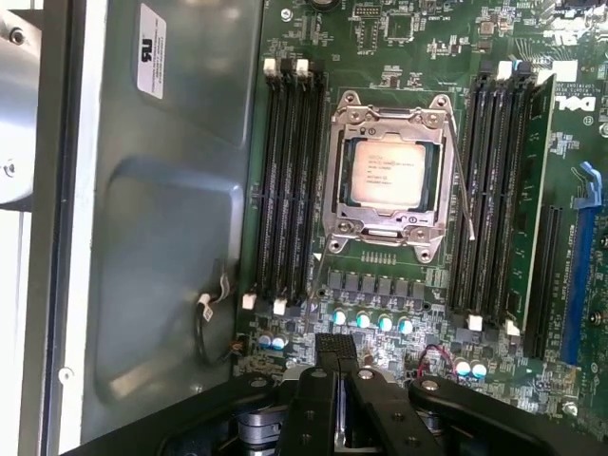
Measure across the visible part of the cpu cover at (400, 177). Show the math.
Actual span ≈ 8.4 cm
Endpoints: (326, 175), (464, 180)
Apparent span = √((464 - 326)² + (180 - 175)²) = 138 px
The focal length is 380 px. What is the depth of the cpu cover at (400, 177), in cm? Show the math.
Distance from the camera = focal length · actual span / apparent span = 380 · 8.4 / 138 = 23.1 cm
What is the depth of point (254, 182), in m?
0.248
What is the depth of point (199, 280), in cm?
20.9
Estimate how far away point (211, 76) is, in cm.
19.0
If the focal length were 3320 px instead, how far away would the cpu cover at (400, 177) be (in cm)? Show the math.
Distance from the camera = focal length · actual span / apparent span = 3320 · 8.4 / 138 = 202.1 cm
